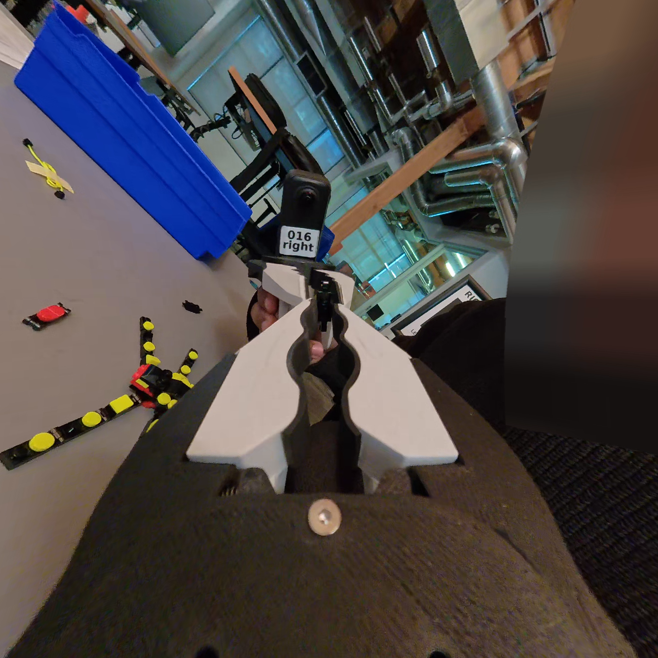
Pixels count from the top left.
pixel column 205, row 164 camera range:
55 cm.
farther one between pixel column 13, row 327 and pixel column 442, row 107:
Pixel column 442, row 107.
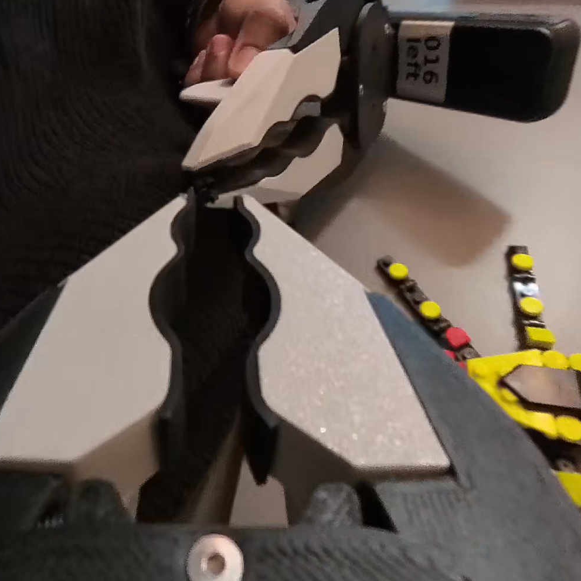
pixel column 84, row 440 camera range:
6 cm.
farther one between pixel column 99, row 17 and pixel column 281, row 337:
Pixel column 99, row 17.
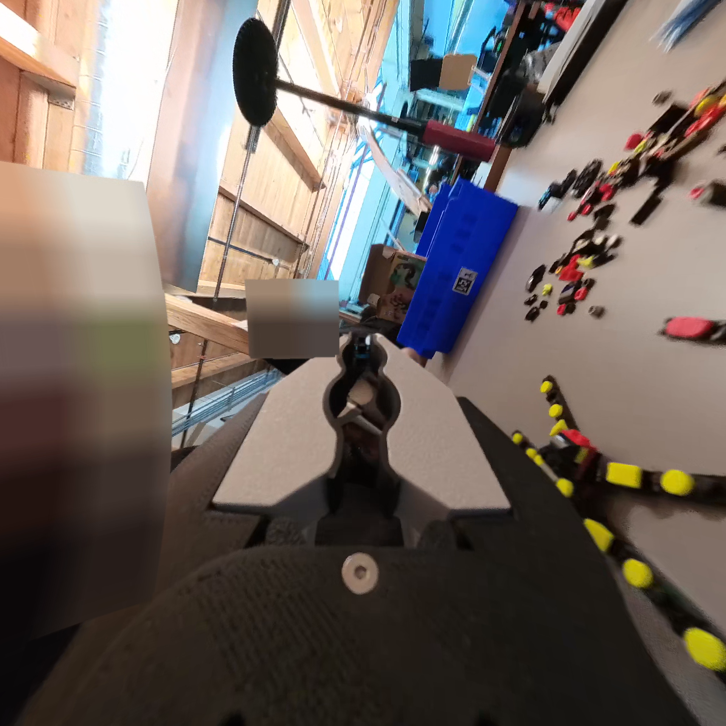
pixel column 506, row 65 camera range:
203 cm.
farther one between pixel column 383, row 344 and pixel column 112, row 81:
Pixel column 112, row 81.
